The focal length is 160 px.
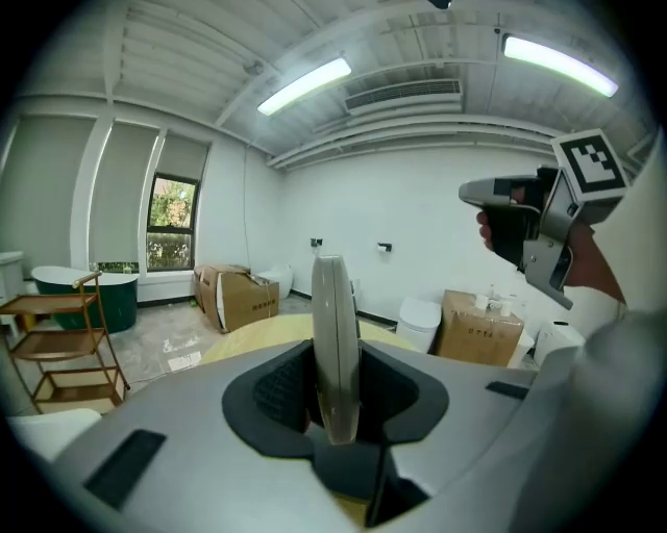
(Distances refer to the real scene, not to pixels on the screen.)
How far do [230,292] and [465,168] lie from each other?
3533 millimetres

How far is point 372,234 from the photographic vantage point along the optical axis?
8.138ft

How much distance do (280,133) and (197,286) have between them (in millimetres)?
3239

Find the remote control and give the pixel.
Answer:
[337, 343]

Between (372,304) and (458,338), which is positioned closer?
(458,338)

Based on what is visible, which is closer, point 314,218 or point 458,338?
point 458,338

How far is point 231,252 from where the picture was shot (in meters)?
2.917

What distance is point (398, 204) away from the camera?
7.321 feet

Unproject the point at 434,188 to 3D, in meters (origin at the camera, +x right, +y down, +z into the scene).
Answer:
(1.444, -1.112, 1.933)

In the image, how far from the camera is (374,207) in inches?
95.99

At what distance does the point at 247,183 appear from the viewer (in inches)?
114.66

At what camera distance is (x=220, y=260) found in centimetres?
274.4

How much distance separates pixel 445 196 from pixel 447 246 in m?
0.720

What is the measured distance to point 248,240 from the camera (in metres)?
3.186

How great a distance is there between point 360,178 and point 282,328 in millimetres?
2766

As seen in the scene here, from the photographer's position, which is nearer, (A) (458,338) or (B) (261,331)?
(B) (261,331)

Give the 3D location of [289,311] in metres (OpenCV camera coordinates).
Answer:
(-0.784, 0.808, 2.614)

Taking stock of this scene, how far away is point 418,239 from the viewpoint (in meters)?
2.103
